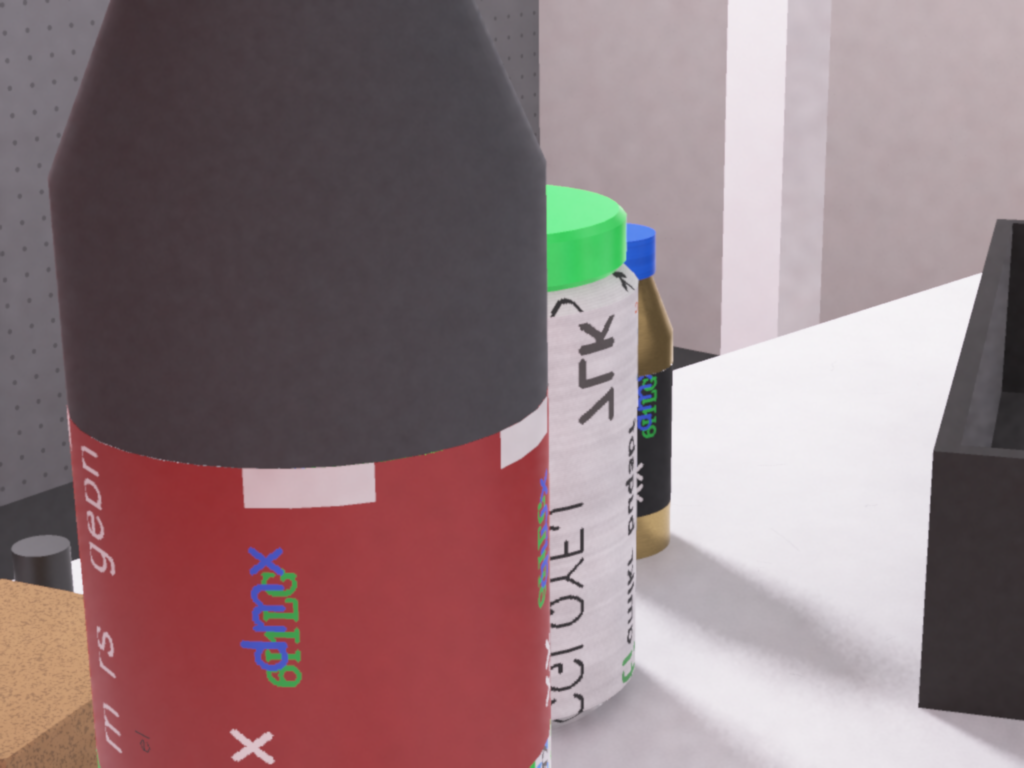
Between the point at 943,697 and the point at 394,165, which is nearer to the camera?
the point at 394,165

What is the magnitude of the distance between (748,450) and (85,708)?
1.053ft

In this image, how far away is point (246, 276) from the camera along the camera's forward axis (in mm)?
253

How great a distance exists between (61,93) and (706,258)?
152.4cm

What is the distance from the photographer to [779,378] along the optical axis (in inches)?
31.86

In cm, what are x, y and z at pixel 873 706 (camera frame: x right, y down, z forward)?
(10.0, 8.9, 51.4)

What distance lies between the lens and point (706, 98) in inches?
159.12

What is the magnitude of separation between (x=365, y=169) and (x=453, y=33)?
27 mm

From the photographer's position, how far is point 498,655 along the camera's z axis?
285 millimetres

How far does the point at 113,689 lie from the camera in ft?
0.941

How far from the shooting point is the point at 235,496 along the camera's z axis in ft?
0.862

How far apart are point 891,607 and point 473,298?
13.58 inches

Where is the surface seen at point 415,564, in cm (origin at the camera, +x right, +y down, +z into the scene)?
(-1.4, 2.6, 27.0)

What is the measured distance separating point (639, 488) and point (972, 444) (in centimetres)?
11.0

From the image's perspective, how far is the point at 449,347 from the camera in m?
0.264

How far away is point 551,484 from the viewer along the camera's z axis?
476 mm

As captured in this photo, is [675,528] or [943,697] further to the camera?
[675,528]

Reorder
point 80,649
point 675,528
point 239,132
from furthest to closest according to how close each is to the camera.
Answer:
point 675,528 > point 80,649 > point 239,132

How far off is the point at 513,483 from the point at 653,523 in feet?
1.116

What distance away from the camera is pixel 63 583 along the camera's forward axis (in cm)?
57.8

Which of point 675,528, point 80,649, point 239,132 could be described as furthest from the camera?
point 675,528

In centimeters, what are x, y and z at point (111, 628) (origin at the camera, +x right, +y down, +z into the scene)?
(-6.1, 3.7, 28.3)
